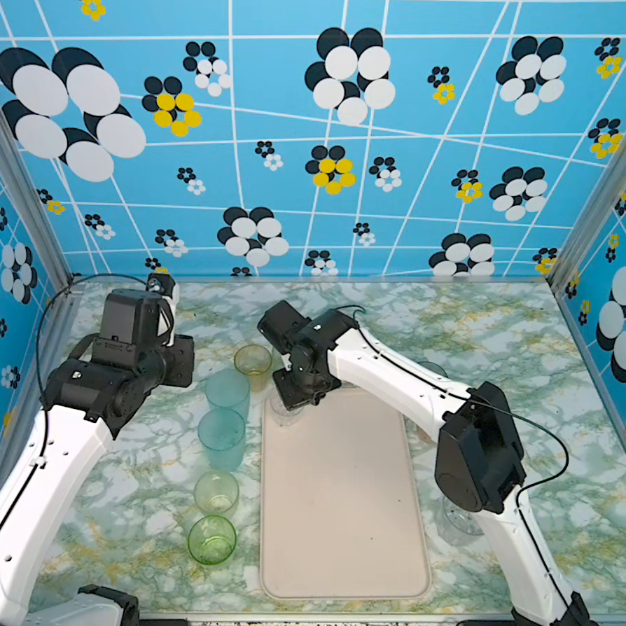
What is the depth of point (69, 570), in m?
0.83
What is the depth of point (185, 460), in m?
0.94
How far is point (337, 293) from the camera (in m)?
1.20
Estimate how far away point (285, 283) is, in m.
1.22
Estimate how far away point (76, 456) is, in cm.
47.1
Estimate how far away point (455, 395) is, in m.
0.58
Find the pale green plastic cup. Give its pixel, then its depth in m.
(215, 492), 0.897 m
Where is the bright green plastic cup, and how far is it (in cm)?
(211, 540), 85.3 cm
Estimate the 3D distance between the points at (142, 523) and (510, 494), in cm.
58.6
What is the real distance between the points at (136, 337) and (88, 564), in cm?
47.9
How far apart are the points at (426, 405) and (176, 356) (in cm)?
32.3
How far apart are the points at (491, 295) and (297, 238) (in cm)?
47.0
